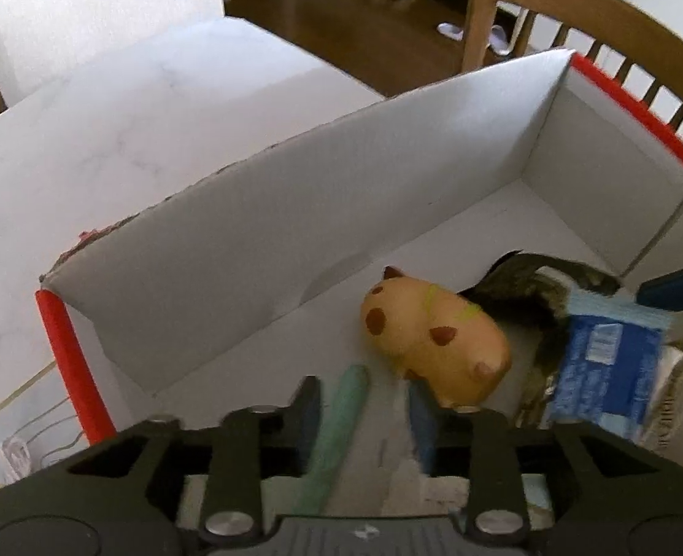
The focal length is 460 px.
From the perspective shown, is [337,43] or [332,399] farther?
[337,43]

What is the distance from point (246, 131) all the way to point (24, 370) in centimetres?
22.4

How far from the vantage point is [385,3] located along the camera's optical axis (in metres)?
1.96

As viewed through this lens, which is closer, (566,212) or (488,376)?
(488,376)

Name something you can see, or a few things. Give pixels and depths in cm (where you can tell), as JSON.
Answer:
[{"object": "white cable", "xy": [20, 446]}, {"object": "white cardboard box", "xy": [307, 212], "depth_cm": 18.8}, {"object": "wooden chair", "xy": [603, 29], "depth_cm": 50.3}]

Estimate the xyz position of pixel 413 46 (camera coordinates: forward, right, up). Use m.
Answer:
(1.748, 0.298, 0.978)

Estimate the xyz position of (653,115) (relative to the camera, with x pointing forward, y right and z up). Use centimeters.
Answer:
(18.5, 16.0, 8.5)

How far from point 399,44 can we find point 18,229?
1826 millimetres

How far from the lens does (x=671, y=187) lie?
0.641ft

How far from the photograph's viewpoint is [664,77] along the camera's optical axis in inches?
18.43

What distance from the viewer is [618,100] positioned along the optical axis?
200 millimetres

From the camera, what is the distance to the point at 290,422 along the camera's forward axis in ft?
0.32

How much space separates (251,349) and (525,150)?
0.21 m

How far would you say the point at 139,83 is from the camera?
353 mm

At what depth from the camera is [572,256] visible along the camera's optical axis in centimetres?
26.9

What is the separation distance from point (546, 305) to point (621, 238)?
0.09m

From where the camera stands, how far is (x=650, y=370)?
0.510 feet

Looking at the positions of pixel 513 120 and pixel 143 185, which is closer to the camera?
pixel 513 120
